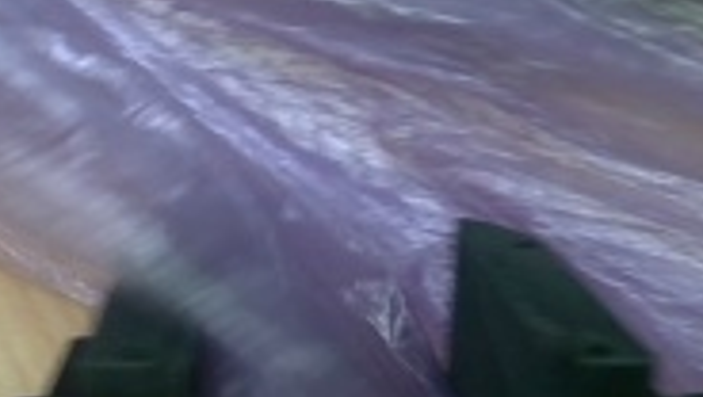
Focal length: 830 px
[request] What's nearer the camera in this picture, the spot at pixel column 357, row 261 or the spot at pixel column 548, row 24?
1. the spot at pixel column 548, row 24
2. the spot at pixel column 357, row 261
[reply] 2.
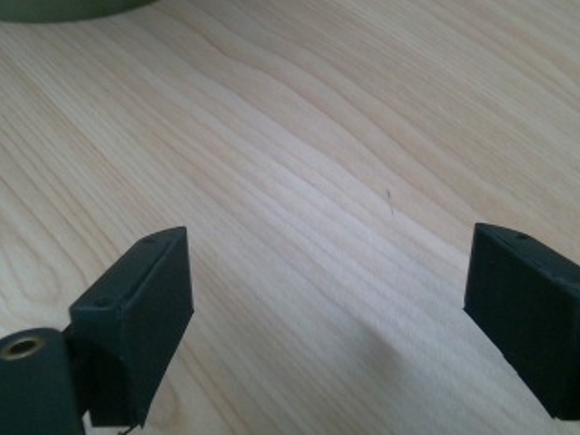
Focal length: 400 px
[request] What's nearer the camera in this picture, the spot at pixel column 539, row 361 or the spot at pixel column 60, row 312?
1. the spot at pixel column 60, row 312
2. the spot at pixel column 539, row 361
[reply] 2.
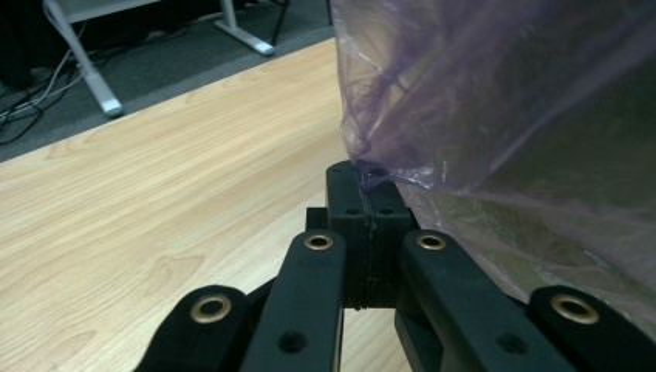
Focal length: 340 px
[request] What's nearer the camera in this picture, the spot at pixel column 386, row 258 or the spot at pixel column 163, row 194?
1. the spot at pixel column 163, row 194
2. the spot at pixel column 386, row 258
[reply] 2.
